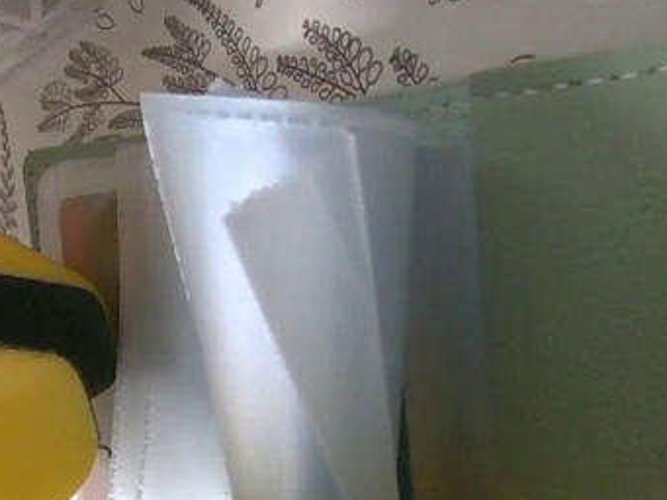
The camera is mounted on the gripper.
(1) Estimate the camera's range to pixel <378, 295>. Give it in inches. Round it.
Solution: 3 inches from the camera.
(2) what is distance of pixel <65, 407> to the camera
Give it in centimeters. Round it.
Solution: That's 9 centimeters.
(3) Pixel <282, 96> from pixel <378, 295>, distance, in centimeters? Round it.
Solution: Roughly 4 centimeters.
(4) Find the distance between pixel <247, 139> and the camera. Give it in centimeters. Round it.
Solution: That's 7 centimeters.
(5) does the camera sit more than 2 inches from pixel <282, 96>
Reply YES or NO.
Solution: YES.
